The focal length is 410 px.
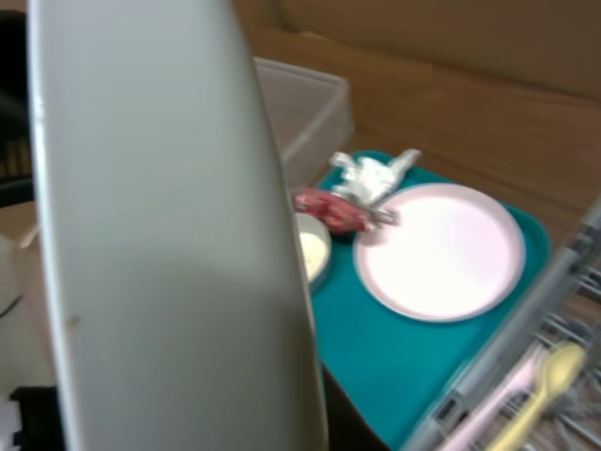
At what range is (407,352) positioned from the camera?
1.514 ft

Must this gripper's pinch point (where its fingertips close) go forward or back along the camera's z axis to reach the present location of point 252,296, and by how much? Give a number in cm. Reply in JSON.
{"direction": "back", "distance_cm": 3.3}

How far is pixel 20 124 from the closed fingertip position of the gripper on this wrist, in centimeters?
12.6

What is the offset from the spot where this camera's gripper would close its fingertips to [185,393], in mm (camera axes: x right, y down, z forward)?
(-8, -12, -41)

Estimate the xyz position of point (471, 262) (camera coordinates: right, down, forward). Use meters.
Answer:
(0.199, 0.043, 0.492)

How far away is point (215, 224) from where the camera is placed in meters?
0.062

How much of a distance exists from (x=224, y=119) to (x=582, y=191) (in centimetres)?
55.7

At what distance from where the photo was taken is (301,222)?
574 mm

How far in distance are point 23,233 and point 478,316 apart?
905 millimetres

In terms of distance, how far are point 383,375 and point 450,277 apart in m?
0.137

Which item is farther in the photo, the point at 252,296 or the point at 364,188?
the point at 364,188

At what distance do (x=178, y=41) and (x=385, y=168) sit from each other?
0.539 metres

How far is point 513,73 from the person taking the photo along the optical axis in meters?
0.622

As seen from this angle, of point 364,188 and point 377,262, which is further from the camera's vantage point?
point 364,188

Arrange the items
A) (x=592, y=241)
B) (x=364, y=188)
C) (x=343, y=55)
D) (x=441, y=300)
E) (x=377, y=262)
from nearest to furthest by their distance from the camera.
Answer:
1. (x=592, y=241)
2. (x=441, y=300)
3. (x=377, y=262)
4. (x=364, y=188)
5. (x=343, y=55)

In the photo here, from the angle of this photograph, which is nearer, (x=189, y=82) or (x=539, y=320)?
(x=189, y=82)

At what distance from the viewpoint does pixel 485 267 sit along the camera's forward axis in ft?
1.584

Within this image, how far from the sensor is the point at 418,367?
45.0 centimetres

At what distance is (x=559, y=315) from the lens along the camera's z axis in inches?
16.45

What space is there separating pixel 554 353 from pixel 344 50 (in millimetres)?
662

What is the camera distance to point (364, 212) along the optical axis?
0.520 metres

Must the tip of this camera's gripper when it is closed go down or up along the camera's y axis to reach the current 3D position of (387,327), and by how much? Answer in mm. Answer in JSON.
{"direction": "down", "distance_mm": 85}

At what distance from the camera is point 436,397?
0.427 metres

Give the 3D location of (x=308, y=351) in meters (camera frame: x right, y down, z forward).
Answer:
(0.001, 0.021, 0.069)

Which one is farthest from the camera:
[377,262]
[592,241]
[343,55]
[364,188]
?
[343,55]

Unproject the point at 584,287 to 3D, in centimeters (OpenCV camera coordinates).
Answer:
(28.4, 6.2, 43.0)
